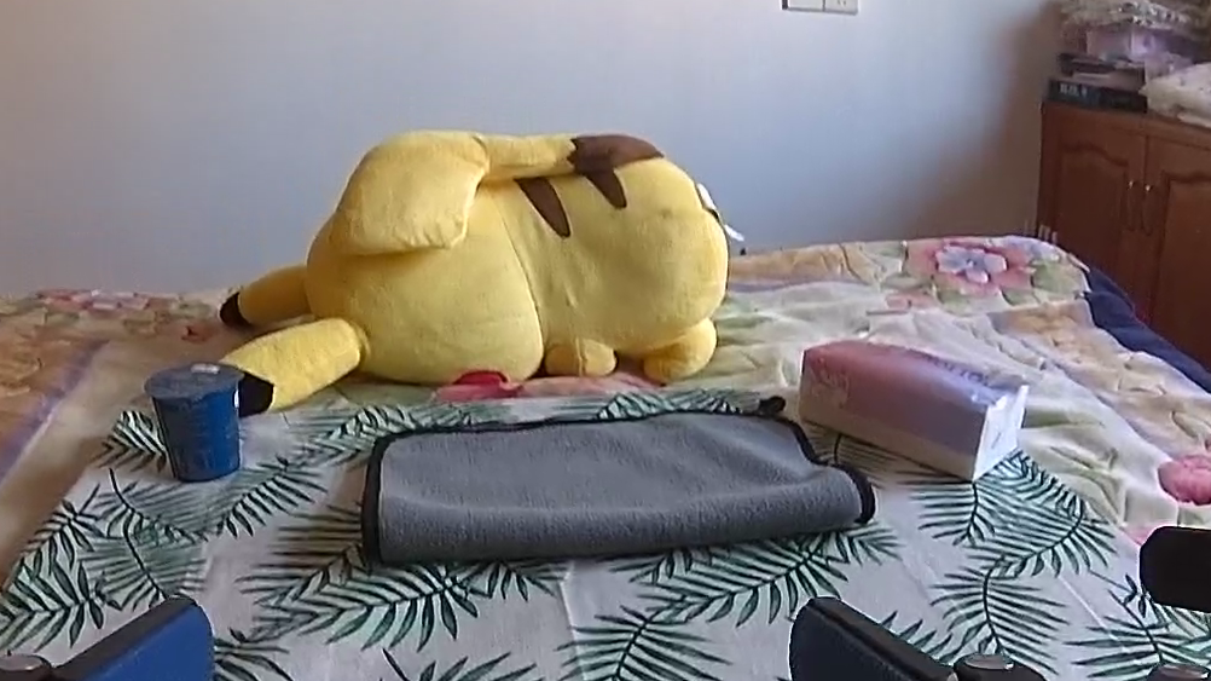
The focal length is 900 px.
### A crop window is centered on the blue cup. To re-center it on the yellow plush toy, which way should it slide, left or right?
right

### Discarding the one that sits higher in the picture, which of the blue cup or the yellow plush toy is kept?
the blue cup

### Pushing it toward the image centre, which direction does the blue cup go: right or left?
right

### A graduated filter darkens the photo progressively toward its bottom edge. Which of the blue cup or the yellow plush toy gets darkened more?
the blue cup

